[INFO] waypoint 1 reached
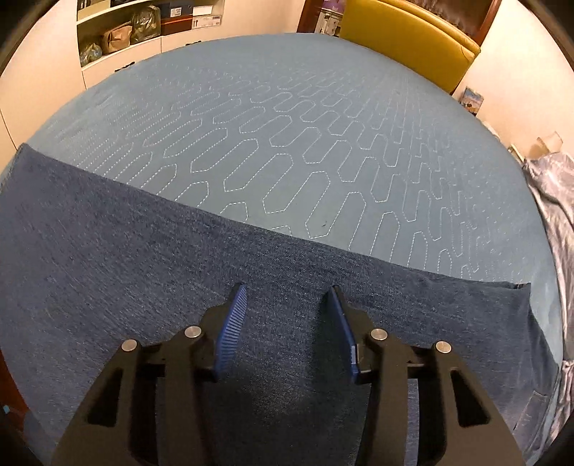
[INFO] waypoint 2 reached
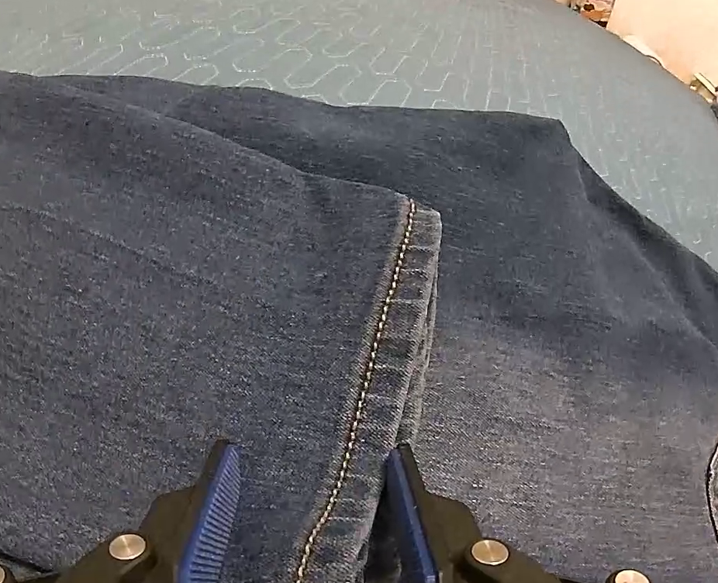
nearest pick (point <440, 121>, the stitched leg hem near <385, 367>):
the stitched leg hem near <385, 367>
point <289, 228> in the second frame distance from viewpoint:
0.189 m
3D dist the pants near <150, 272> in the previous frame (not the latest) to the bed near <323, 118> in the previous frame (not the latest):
0.247 m
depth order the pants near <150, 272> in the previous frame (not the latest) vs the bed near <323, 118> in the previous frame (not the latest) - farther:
the bed
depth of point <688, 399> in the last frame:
0.187 m
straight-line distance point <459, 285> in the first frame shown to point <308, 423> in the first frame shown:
0.154 m
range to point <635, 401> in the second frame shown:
0.176 m
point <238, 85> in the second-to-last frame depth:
0.257 m
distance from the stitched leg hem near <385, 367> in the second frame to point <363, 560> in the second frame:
0.060 m
